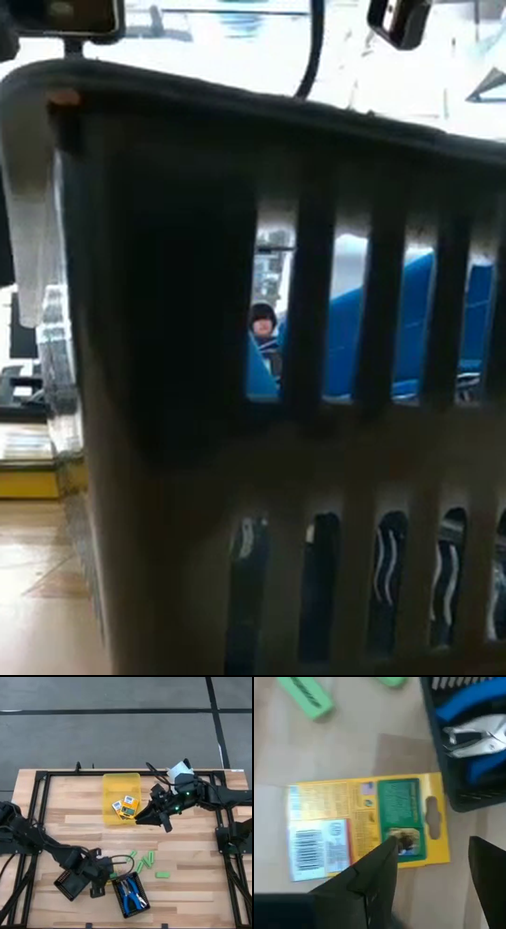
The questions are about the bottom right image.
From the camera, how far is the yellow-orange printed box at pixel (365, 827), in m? 0.18 metres
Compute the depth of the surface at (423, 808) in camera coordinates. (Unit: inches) 7 inches
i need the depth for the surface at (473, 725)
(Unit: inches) 6 inches
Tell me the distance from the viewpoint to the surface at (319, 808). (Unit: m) 0.18 metres
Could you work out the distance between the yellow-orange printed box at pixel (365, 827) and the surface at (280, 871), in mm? 75 millimetres
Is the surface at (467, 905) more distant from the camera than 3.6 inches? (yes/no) yes
